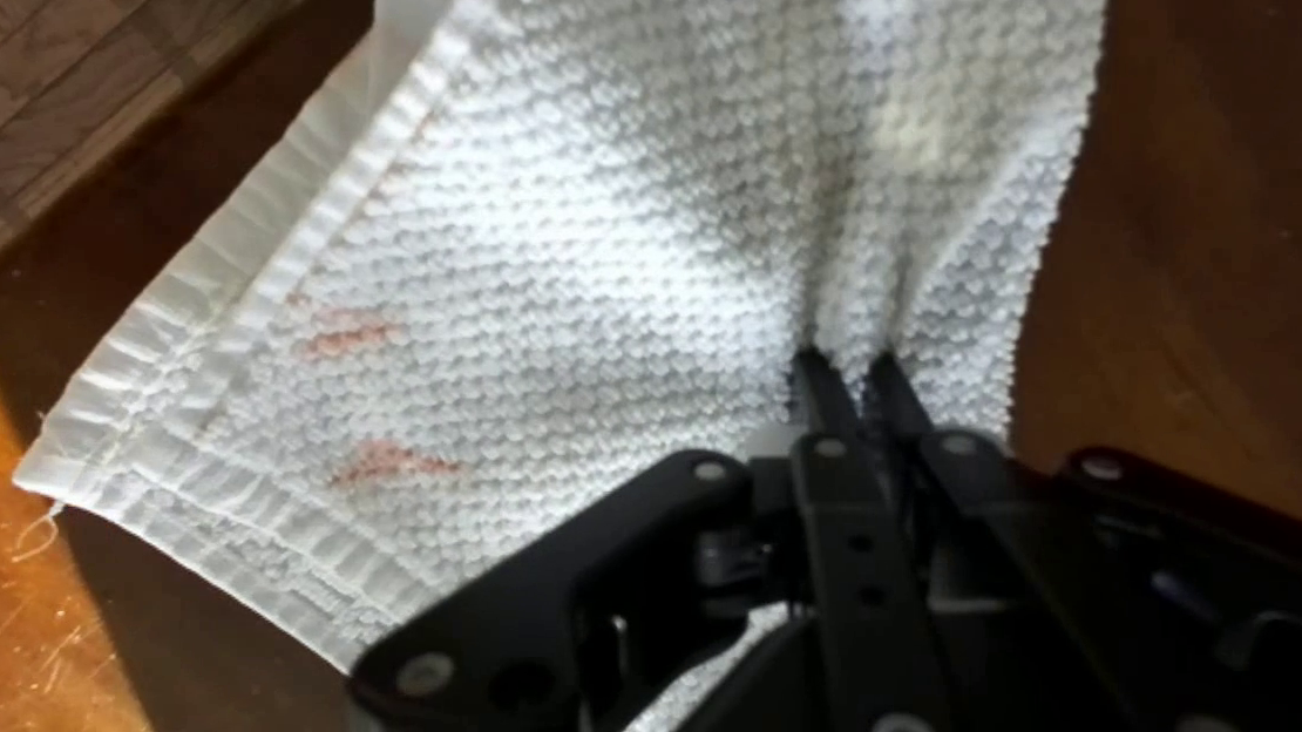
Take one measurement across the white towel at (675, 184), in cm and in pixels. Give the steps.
Real size ≈ 20.1 cm
Edge pixels: (57, 408), (1100, 31)
Size in the image = √((1100 - 57)² + (408 - 31)²) = 1109 px
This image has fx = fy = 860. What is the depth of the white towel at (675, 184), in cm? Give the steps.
Depth = focal length · real size / size in the image = 860 · 20.1 / 1109 = 15.6 cm
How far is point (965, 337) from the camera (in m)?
0.162
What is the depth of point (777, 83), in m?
0.148
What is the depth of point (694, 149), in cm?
15.2
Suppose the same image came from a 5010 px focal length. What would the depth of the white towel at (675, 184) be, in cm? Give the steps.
Depth = focal length · real size / size in the image = 5010 · 20.1 / 1109 = 90.8 cm
